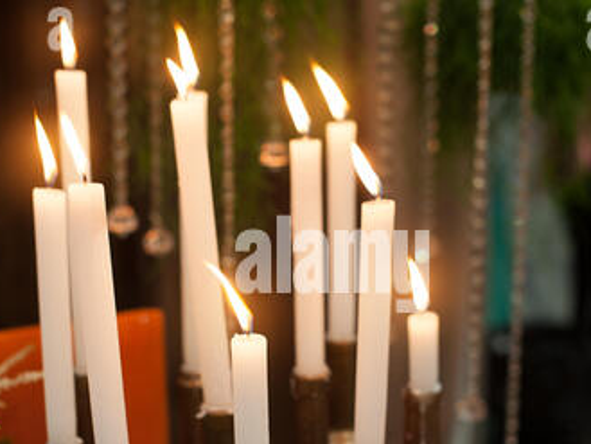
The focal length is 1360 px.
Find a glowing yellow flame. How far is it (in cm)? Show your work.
Location: (45, 151)
Endpoints: (35, 112), (52, 184)
Size in pixels = √((52 − 35)² + (184 − 112)²) = 74 px
Actual size ≈ 4.9 cm
Depth = focal length × actual size / size in pixels = 1360 × 4.9 / 74 = 90.1 cm
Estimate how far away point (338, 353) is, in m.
1.002
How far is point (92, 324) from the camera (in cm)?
85.8
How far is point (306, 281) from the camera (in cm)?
95.3
